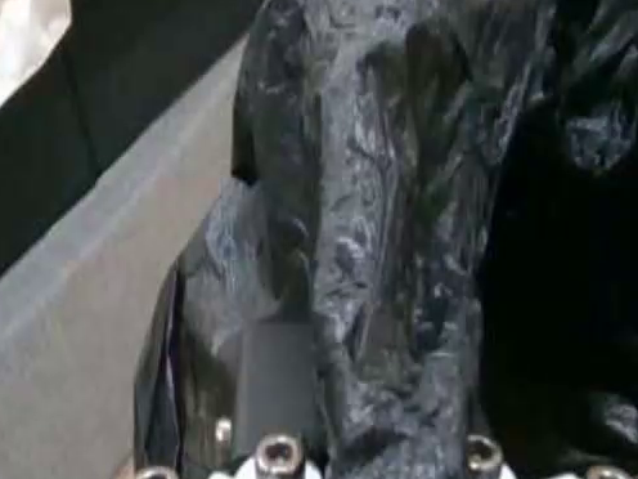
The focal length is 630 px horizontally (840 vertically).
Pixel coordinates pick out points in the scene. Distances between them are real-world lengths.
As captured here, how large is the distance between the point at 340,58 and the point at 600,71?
0.315 ft

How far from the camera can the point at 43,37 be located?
0.405 metres

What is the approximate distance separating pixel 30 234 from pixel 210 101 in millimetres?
249

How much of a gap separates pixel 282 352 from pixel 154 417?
54 mm

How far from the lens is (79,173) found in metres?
0.516

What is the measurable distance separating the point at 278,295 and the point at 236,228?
0.079 ft

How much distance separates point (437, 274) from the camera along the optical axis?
4.10 inches

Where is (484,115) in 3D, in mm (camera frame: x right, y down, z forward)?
(29, -16, 114)

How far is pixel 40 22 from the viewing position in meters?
0.401

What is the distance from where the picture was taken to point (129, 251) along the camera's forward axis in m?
0.536

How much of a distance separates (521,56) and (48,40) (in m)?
0.367

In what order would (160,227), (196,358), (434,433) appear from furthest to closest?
(160,227), (196,358), (434,433)

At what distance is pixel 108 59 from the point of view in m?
0.537

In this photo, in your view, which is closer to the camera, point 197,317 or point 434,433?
point 434,433

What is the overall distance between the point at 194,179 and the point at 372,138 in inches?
21.63

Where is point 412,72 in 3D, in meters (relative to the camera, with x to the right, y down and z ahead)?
(0.015, -0.020, 0.106)

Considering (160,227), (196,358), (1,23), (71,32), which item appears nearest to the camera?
(196,358)

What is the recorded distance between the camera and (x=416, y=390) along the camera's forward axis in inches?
3.79

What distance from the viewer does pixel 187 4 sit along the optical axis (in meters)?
0.634

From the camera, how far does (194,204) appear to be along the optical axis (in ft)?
2.074

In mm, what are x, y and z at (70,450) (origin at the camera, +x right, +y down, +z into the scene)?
(-203, 128, 488)

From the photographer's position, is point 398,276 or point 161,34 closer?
point 398,276
